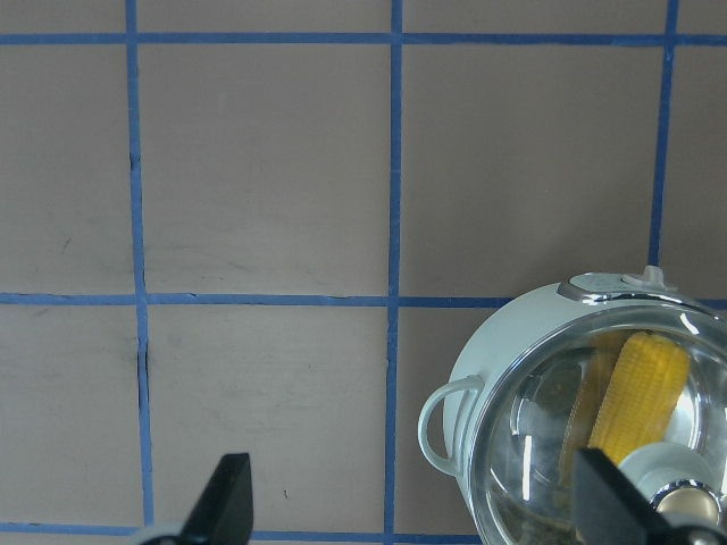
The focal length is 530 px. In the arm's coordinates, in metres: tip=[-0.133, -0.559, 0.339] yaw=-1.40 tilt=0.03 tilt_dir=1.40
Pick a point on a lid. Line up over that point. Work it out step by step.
Lid: at (627, 380)
Spot straight below the gripper: (389, 301)
Gap right in the image ≈ 0.186 m
Gap up in the image ≈ -0.053 m
Image right, in the arm's axes = (cos(yaw), sin(yaw)) = (cos(-1.40), sin(-1.40)) = (0.170, -0.985)
Image up, in the arm's axes = (-sin(yaw), cos(yaw)) = (0.985, 0.170)
Move = gap right × image right + gap up × image up = 0.186 × (0.170, -0.985) + (-0.053) × (0.985, 0.170) = (-0.021, -0.192) m
New position = tip + move = (-0.133, -0.559) + (-0.021, -0.192) = (-0.154, -0.751) m
Distance to move = √((-0.021)² + (-0.192)²) = 0.193 m
Lined up before the move (within 0.02 m)? 0.193 ≥ 0.02, so no
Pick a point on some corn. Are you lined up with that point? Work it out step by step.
Corn: at (650, 375)
Spot straight below the gripper: (389, 301)
Gap right in the image ≈ 0.198 m
Gap up in the image ≈ -0.045 m
Image right, in the arm's axes = (cos(yaw), sin(yaw)) = (cos(-1.40), sin(-1.40)) = (0.170, -0.985)
Image up, in the arm's axes = (-sin(yaw), cos(yaw)) = (0.985, 0.170)
Move = gap right × image right + gap up × image up = 0.198 × (0.170, -0.985) + (-0.045) × (0.985, 0.170) = (-0.011, -0.203) m
New position = tip + move = (-0.133, -0.559) + (-0.011, -0.203) = (-0.144, -0.762) m
Distance to move = √((-0.011)² + (-0.203)²) = 0.203 m
Lined up (within 0.02 m)? 0.203 ≥ 0.02, so no
